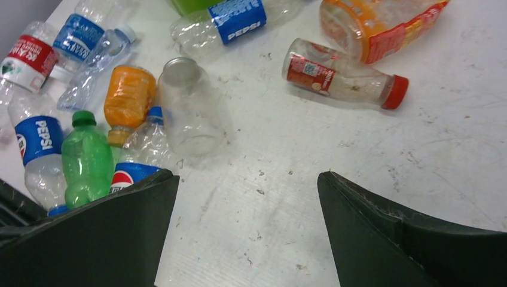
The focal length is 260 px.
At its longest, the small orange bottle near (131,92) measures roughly 12 centimetres.
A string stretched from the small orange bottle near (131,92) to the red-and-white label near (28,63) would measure 24 centimetres.
